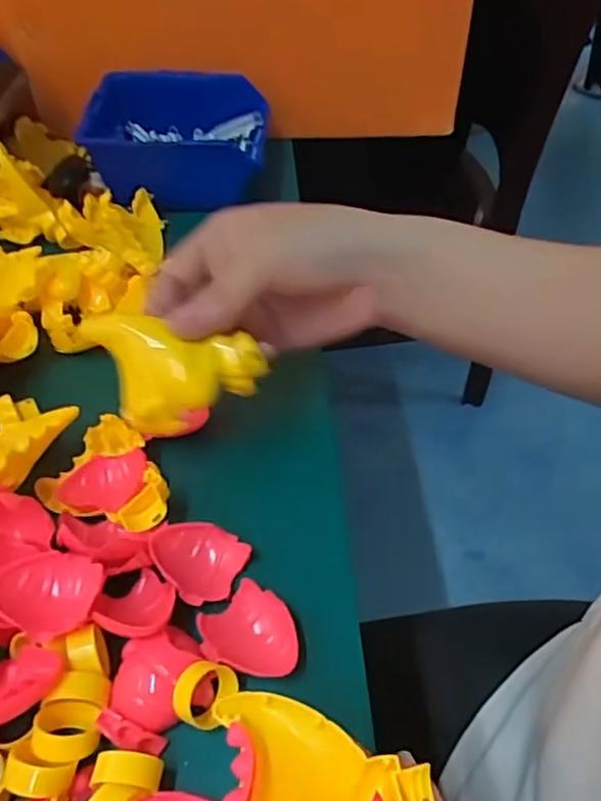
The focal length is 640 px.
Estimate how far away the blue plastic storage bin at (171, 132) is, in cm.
52.3
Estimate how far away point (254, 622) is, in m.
0.281
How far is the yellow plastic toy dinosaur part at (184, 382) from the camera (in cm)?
29.5
